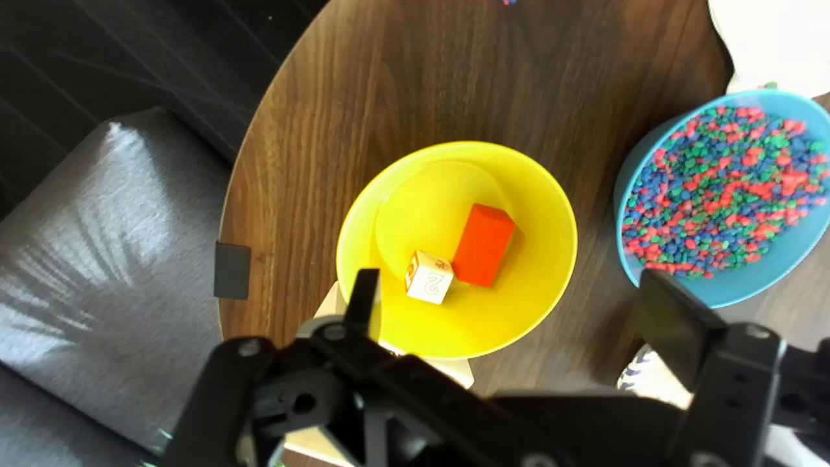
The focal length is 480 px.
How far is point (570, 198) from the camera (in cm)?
41.0
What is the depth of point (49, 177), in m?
1.073
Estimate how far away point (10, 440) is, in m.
1.123
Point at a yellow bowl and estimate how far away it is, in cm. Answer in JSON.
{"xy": [434, 201], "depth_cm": 39.1}
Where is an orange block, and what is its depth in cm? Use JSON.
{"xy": [482, 246], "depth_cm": 37.8}
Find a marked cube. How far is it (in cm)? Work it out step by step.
Position in the image: (430, 279)
Edge pixels: (421, 300), (437, 257)
Span in the image = √((437 − 421)² + (300 − 257)²) = 46 px
True span ≈ 3.7 cm
Depth = focal length × true span / span in the image = 480 × 3.7 / 46 = 38.6 cm
